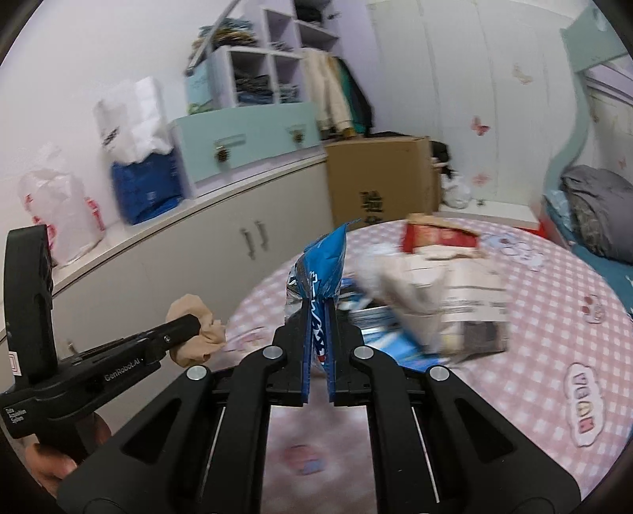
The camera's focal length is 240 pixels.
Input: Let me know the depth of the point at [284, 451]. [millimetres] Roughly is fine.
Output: 134
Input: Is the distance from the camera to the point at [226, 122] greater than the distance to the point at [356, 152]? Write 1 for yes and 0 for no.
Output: 0
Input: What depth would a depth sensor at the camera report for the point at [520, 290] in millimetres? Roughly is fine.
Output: 231
